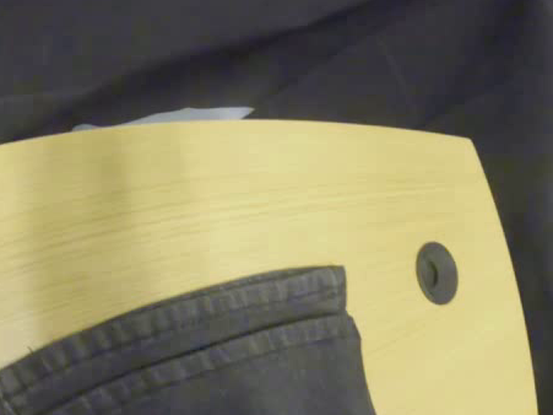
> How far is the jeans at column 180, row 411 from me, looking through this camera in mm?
About 191 mm.
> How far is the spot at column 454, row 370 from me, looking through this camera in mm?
About 326 mm.
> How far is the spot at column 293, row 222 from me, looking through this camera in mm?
About 295 mm.
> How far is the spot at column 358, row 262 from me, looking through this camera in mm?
About 313 mm.
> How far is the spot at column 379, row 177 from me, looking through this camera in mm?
About 367 mm.
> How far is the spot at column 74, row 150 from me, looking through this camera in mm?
About 234 mm.
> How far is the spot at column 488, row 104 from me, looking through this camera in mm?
About 702 mm.
